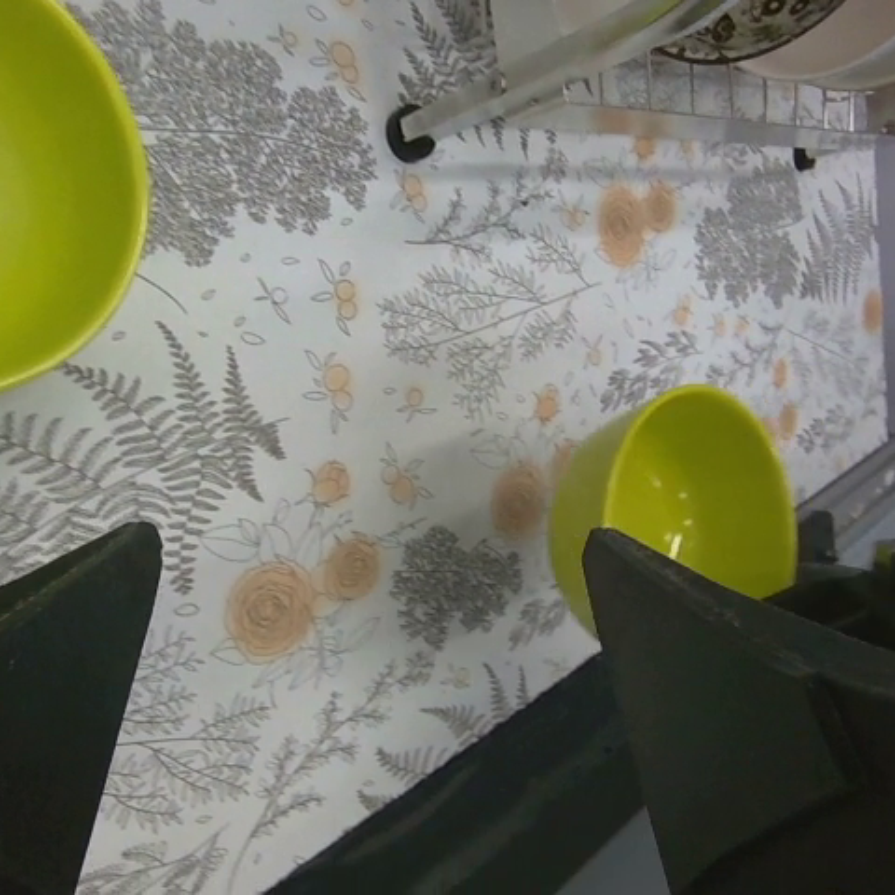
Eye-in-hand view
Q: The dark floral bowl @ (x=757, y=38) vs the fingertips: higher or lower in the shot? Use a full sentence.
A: The dark floral bowl @ (x=757, y=38) is higher in the shot.
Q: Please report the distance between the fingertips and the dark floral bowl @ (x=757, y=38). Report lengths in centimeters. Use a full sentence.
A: From the end effector fingertips to the dark floral bowl @ (x=757, y=38) it is 30.1 cm.
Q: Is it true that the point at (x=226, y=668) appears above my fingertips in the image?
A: No.
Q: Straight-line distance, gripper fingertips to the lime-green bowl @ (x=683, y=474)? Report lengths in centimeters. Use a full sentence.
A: From the fingertips, the distance to the lime-green bowl @ (x=683, y=474) comes to 21.3 cm.
